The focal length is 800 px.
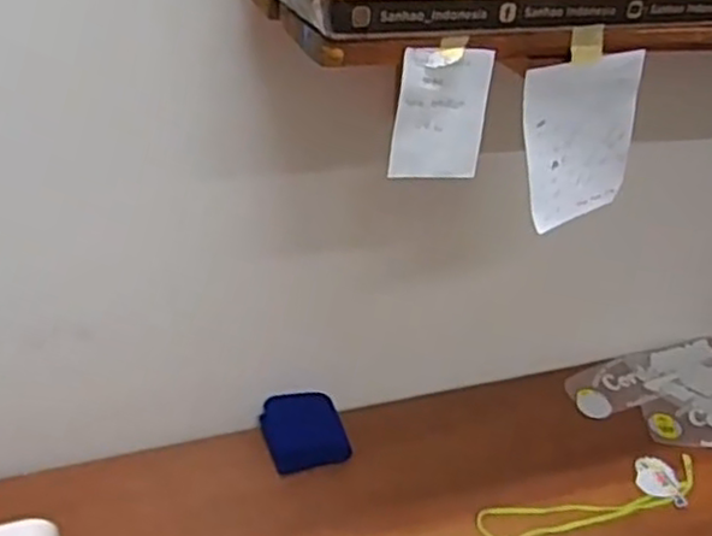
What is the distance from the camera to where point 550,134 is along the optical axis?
0.692 meters

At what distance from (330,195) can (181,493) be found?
45.5cm

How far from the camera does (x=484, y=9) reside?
0.620 m

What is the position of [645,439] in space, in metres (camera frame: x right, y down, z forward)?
(0.451, 0.266, 1.206)

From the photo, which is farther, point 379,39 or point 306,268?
point 306,268

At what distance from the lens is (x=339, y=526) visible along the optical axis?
3.437 feet

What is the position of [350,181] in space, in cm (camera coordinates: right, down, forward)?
(-0.5, -11.7, 109.1)

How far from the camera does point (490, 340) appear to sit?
1.225 meters

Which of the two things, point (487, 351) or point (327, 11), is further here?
point (487, 351)

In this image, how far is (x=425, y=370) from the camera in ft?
3.963

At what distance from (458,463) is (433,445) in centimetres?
4.8

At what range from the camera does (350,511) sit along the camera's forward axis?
42.01 inches

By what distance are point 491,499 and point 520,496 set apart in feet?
0.162

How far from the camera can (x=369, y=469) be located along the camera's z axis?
111.9cm

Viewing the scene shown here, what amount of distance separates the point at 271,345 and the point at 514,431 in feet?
1.257

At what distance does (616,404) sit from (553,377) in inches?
4.26

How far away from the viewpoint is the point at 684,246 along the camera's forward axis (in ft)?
4.503

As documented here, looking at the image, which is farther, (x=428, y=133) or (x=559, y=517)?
(x=559, y=517)

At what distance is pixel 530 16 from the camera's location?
24.96 inches

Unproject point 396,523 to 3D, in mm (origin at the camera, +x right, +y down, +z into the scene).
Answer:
(56, 341, 1050)

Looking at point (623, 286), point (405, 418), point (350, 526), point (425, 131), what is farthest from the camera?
point (623, 286)

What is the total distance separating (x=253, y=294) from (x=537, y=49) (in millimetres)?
608

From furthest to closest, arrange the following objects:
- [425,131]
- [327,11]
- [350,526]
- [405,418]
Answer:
[405,418], [350,526], [425,131], [327,11]
